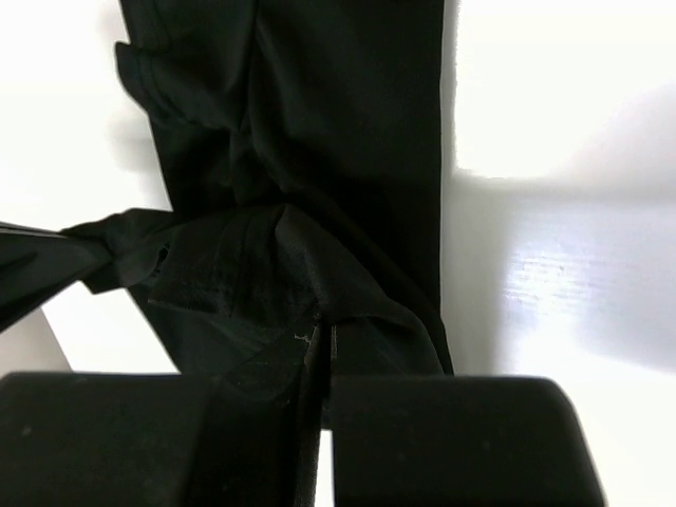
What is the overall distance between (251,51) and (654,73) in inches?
6.01

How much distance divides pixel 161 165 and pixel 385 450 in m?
0.259

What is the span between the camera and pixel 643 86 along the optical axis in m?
0.128

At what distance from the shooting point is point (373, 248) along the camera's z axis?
186mm

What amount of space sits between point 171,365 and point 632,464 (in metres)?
0.373

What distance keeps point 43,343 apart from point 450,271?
69.6 cm

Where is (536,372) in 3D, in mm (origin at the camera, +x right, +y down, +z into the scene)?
(86, 56, 188)

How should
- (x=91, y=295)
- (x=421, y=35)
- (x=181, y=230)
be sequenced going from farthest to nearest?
(x=91, y=295), (x=181, y=230), (x=421, y=35)

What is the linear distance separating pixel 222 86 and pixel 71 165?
0.242 meters

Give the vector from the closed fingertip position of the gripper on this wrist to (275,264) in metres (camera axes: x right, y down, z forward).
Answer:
(-0.024, -0.013, 0.023)

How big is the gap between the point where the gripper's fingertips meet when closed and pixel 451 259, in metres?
0.069

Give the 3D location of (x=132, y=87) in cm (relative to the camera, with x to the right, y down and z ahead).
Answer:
(-11.0, -8.4, 21.1)

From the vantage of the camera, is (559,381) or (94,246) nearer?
(559,381)

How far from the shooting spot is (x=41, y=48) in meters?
0.307

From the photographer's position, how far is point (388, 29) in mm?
155

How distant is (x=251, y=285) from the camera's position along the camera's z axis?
17.9cm

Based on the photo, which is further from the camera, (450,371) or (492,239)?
(450,371)

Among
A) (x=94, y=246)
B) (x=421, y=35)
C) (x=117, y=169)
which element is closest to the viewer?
(x=421, y=35)

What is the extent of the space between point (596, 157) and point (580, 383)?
9.8 cm

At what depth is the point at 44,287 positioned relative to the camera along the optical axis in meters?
0.224

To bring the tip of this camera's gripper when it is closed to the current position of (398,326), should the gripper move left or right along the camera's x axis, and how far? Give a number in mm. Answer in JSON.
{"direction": "right", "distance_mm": 24}

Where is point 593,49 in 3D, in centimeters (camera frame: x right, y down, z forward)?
(7.9, -6.4, 13.1)

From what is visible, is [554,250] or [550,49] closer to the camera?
[550,49]

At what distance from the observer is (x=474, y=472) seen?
0.029 meters

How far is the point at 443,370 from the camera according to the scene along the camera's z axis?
19.9 cm

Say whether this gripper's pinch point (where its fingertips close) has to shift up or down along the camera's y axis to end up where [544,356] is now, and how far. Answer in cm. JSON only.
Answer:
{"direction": "down", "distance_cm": 2.8}

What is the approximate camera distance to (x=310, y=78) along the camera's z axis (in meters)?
0.177
